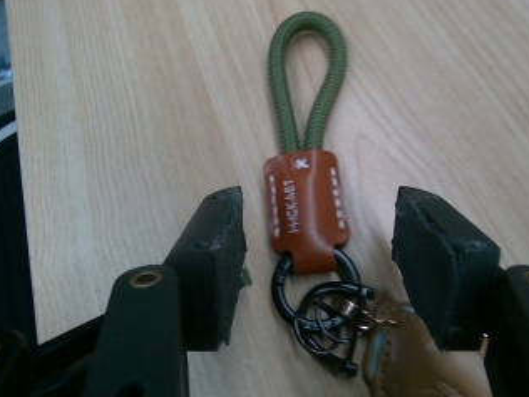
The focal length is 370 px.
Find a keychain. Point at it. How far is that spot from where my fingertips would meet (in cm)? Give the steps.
Where the fingertips would meet: pixel (319, 217), depth ≈ 11.2 cm
Keychain: pixel (328, 320), depth ≈ 10.8 cm
Ahead = object depth − fingertip depth = 10.8 − 11.2 = -0.4 cm
Right of the fingertips ≈ 0.3 cm
Down from the fingertips ≈ 3.1 cm
Distance = √(ahead² + right² + down²) = √((-0.4)² + 0.3² + 3.1²) = 3.1 cm
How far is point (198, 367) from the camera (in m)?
0.11
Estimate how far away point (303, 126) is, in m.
0.14
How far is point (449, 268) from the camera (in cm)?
6.9
